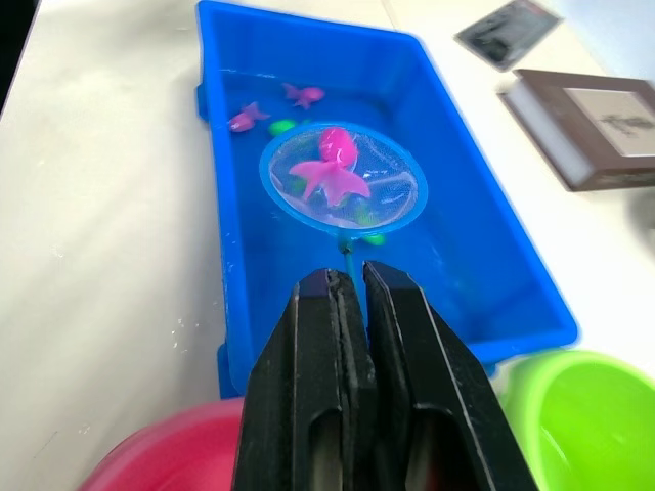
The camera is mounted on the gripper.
| the point at x=37, y=273 depth (from camera) | 24.3 cm |
| depth of the point at x=184, y=210 | 29.1 cm |
| the point at x=566, y=135-the point at x=35, y=459 closer to camera | the point at x=35, y=459 |
| shallower of the point at x=116, y=390 and the point at x=390, y=74 | the point at x=116, y=390 |
| the point at x=566, y=135–the point at x=184, y=210 distance | 40.9 cm |
| distance from the point at x=35, y=459 to the point at x=116, y=390 | 4.5 cm |
| viewer distance to the point at x=41, y=471 | 19.5 cm |
